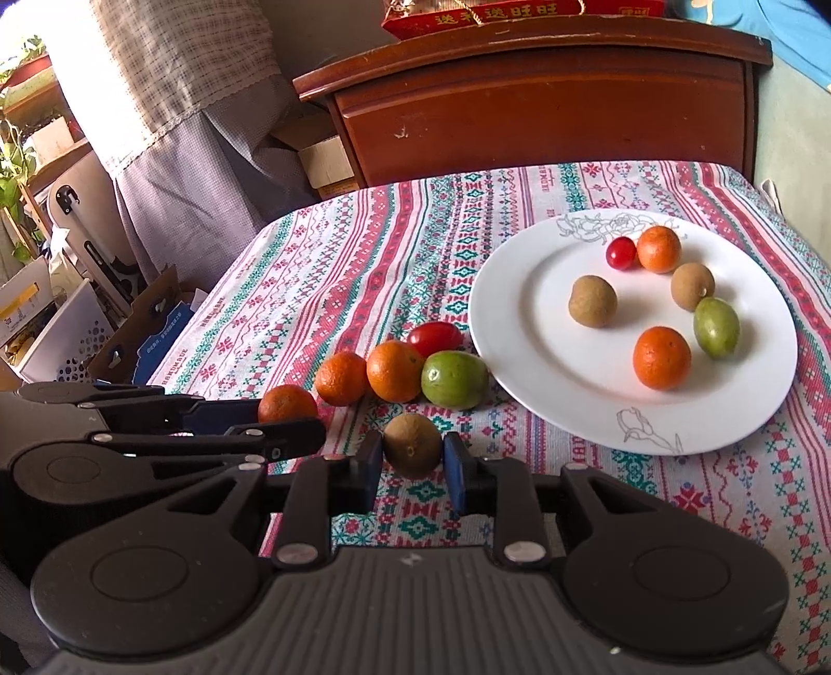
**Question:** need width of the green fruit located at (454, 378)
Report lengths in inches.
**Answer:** 1.3 inches

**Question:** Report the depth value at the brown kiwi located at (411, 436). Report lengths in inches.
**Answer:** 5.5 inches

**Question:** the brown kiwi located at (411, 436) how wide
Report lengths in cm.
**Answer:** 2.4 centimeters

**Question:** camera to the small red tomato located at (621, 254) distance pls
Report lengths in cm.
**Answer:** 21.4 centimeters

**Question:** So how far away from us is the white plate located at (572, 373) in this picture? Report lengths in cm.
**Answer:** 18.1 centimeters

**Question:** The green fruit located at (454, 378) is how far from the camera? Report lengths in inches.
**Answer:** 7.0 inches

